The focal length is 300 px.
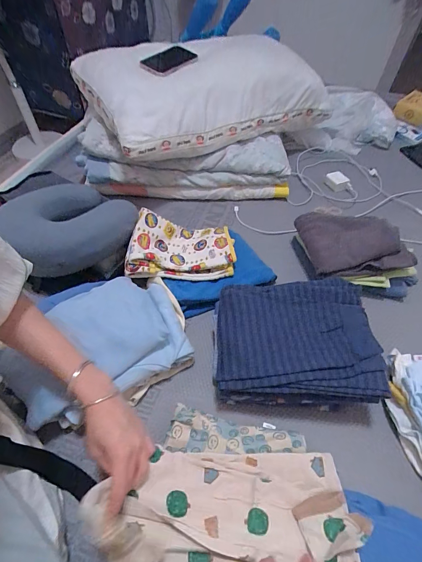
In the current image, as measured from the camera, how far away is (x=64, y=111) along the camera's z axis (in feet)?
5.55

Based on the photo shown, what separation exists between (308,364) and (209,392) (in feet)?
0.59

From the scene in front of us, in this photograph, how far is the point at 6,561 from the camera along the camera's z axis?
296 millimetres

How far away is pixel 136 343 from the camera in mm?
495

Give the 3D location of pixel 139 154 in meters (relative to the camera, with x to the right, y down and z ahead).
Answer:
(-0.158, -0.279, 0.670)

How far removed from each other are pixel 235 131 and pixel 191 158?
131 mm

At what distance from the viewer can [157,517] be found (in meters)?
0.39

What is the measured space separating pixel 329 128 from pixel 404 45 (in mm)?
1121

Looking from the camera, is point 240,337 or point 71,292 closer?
point 240,337

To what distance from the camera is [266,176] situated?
81.3cm

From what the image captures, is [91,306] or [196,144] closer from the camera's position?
[91,306]

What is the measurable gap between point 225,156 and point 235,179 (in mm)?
64

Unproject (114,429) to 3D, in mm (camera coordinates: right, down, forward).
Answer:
(-118, 183, 373)

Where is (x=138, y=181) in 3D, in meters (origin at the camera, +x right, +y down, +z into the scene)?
(-0.192, -0.263, 0.800)

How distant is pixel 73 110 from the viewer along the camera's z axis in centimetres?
168.8

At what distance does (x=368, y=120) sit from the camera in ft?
3.32

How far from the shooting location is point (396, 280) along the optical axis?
666 mm

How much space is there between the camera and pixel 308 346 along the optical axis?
1.575 ft

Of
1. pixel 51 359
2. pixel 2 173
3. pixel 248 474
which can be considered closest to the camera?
pixel 51 359

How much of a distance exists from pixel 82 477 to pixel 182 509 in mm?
156

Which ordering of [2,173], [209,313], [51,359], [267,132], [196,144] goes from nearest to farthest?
[51,359] < [209,313] < [196,144] < [267,132] < [2,173]

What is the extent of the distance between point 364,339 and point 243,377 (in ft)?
0.68

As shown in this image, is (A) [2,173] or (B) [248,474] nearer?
(B) [248,474]
